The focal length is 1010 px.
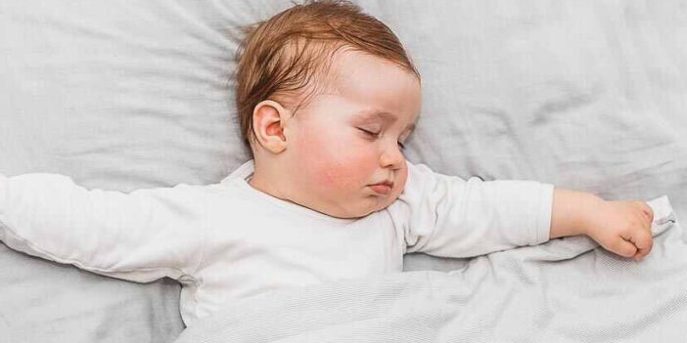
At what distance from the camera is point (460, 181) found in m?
1.36

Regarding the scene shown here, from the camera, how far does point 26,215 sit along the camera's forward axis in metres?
1.15

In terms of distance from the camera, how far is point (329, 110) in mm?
1250

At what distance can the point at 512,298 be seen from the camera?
126cm

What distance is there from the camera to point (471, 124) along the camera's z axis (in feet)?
4.44

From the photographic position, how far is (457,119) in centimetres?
136

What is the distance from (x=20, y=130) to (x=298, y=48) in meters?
0.35

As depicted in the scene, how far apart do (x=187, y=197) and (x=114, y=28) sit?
0.24 metres

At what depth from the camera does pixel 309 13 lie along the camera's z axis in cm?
130

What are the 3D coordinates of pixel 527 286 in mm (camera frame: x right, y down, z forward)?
(235, 147, 1285)

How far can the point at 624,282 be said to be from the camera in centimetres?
126

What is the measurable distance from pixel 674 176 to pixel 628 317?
214mm

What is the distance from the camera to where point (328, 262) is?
49.8 inches

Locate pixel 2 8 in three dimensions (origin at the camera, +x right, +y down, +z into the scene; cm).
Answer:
(-42, -20, 125)

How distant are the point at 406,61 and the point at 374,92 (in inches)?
2.9

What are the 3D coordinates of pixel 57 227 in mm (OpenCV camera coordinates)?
(-329, 64, 1164)

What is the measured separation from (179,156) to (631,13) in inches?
24.7

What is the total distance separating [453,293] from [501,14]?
39 cm
